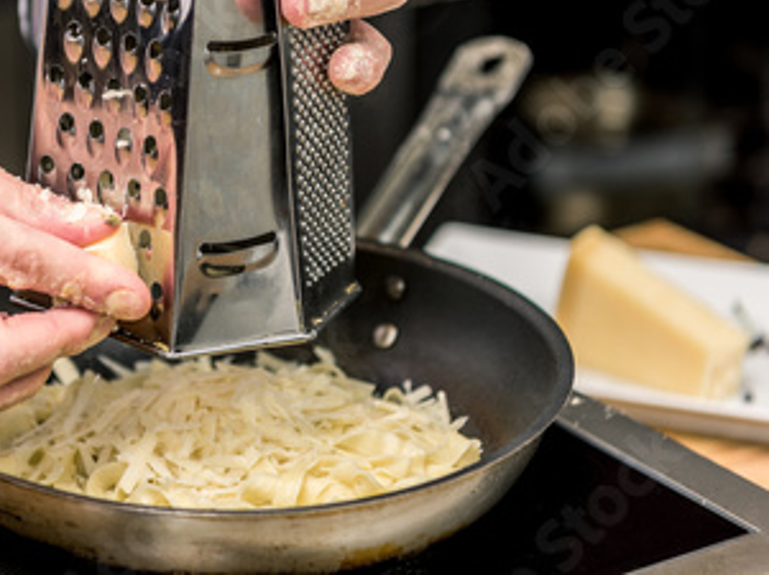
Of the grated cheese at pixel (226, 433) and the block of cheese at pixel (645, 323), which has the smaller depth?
the grated cheese

